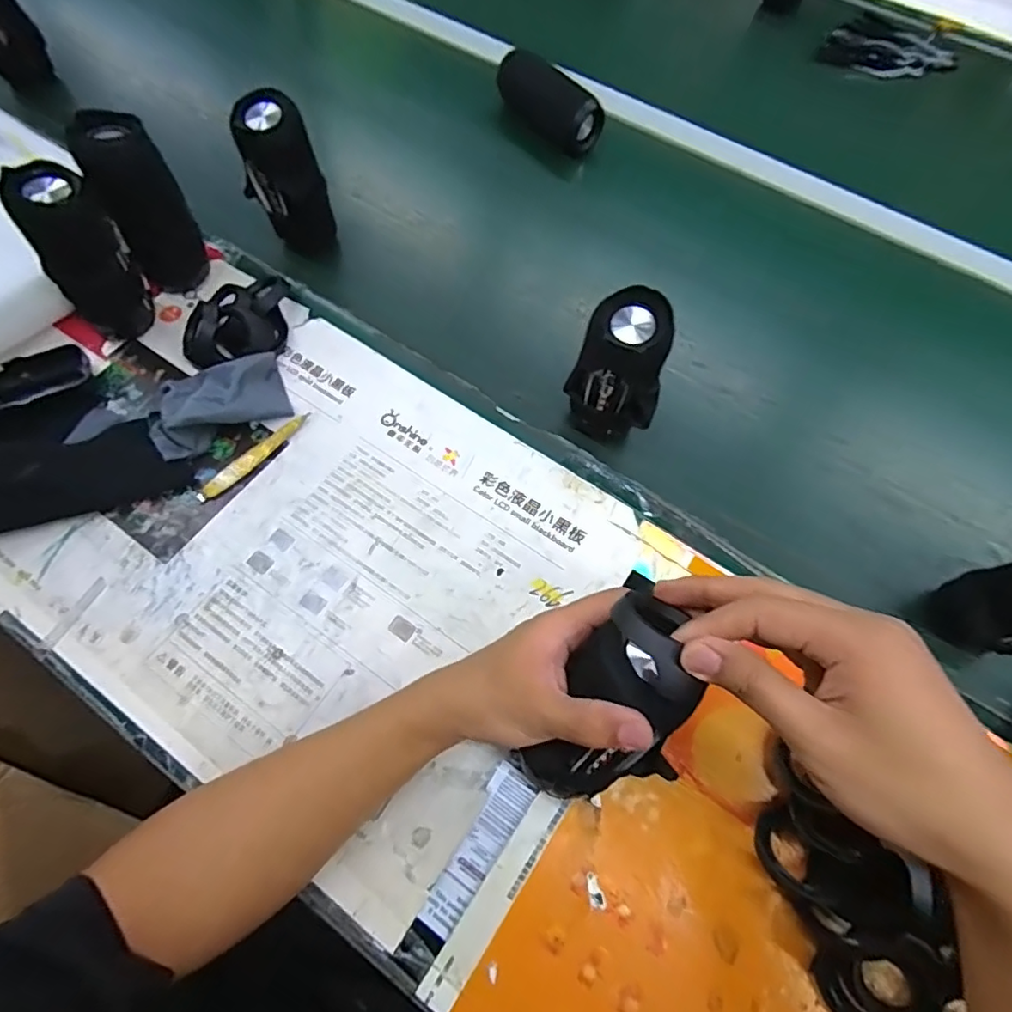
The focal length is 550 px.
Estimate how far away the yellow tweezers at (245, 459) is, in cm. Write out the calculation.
Edges: (198, 498), (306, 419)
True span across the line of sight ≈ 12.1 cm
Span in the image = √((306 − 198)² + (498 − 419)²) = 134 px
Depth = focal length × true span / span in the image = 550 × 12.1 / 134 = 49.7 cm
